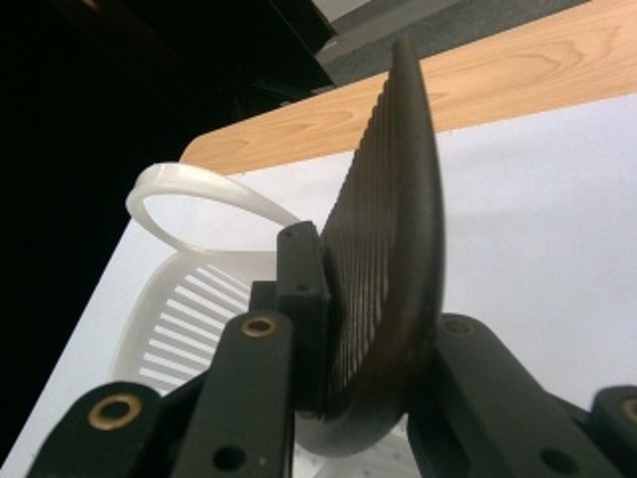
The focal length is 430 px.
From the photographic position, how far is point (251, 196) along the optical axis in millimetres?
119

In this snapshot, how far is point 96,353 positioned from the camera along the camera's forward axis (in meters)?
0.40

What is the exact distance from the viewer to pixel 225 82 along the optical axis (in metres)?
1.39

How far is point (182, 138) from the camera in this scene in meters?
1.39

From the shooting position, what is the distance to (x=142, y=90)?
1.29 m

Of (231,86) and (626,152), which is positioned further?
(231,86)

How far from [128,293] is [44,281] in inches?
31.79

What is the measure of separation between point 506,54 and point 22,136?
112.8 cm

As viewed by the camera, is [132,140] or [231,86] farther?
[231,86]

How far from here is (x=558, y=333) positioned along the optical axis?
17.3cm

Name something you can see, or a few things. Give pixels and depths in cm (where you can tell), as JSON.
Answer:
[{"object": "comb", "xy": [387, 230]}, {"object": "basket", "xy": [186, 289], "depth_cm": 21.1}]

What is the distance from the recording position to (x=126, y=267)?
455 millimetres

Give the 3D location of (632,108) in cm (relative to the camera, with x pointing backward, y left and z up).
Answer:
(-20.0, -13.8, 5.8)

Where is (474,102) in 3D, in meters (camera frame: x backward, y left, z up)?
(-0.289, -0.101, 0.089)

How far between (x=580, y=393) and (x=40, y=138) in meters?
1.24

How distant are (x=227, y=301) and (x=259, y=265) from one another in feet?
0.20

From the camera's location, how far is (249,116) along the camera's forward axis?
1.48 meters
